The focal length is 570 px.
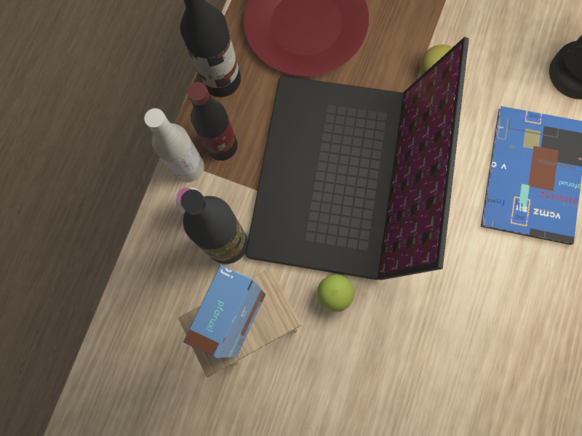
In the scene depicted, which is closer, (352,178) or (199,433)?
(199,433)

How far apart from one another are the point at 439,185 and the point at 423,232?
0.074 meters

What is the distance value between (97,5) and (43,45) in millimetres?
223

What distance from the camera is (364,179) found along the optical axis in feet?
3.390

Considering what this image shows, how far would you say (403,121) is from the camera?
40.72 inches

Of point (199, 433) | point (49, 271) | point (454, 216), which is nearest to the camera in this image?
point (199, 433)

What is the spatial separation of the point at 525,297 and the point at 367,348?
0.948 feet

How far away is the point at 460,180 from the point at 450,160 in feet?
0.774

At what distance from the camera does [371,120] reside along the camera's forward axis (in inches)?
41.67

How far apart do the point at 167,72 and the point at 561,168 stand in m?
1.257

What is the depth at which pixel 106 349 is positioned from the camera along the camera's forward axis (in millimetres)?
996

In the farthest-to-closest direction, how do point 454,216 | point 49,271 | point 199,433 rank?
point 49,271, point 454,216, point 199,433

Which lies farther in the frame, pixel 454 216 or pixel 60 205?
pixel 60 205

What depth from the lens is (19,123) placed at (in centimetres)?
181.5

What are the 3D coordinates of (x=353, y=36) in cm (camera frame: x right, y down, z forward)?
(12.0, -35.0, 109.9)

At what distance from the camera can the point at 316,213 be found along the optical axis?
1022mm

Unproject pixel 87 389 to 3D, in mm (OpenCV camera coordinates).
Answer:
(-350, 295, 982)

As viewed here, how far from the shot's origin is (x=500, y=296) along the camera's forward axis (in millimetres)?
990

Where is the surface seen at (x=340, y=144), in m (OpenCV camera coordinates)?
(0.091, -0.136, 1.052)

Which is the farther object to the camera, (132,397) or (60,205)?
(60,205)

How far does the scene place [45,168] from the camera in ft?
5.827

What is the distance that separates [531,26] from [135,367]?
0.975 metres

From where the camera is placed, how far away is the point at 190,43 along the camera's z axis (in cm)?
91.5
